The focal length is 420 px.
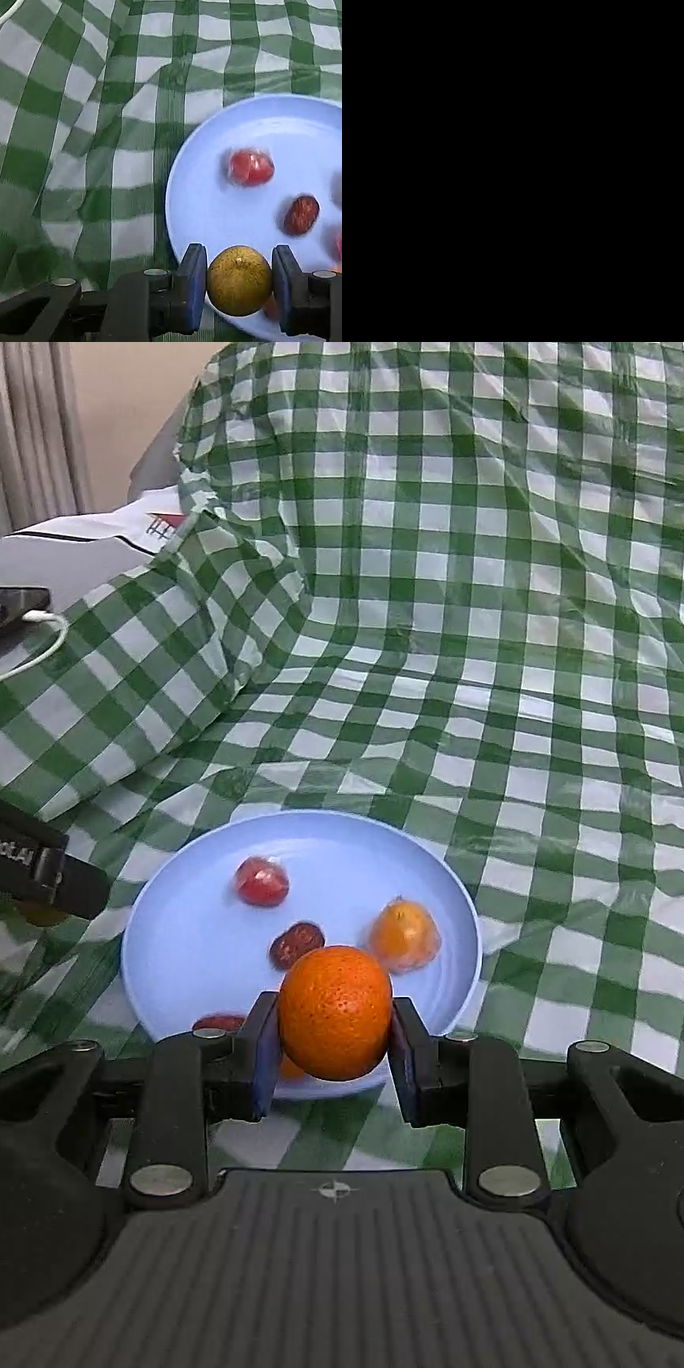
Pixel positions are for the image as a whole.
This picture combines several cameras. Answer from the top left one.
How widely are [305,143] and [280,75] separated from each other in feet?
0.256

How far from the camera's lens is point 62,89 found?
290 millimetres

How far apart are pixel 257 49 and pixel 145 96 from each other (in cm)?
12.3

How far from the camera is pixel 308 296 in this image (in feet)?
0.318

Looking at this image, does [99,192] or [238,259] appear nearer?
[238,259]

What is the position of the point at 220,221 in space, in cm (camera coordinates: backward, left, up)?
(-30.1, -3.5, -3.6)

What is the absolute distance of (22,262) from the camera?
23.9 cm

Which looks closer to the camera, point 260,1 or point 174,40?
point 174,40

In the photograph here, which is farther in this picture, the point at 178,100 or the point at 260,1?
the point at 260,1

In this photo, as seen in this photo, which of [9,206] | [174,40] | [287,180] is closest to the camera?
[9,206]

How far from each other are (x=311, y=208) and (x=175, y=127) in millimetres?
129

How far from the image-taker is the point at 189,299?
0.099m

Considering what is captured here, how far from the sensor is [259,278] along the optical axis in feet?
0.409

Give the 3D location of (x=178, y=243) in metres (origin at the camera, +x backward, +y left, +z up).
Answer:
(-0.276, -0.004, -0.048)

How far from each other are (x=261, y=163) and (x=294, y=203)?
0.124 ft

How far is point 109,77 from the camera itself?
375mm

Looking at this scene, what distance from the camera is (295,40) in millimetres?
398

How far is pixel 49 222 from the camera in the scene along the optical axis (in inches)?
11.26

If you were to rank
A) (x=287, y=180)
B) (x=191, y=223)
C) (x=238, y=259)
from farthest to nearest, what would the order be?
(x=287, y=180) > (x=191, y=223) > (x=238, y=259)

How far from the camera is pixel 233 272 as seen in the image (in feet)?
0.412

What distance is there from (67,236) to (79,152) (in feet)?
0.220

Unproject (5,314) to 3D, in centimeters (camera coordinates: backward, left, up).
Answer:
(-8.5, 3.8, -3.2)

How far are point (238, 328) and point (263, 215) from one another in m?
0.087
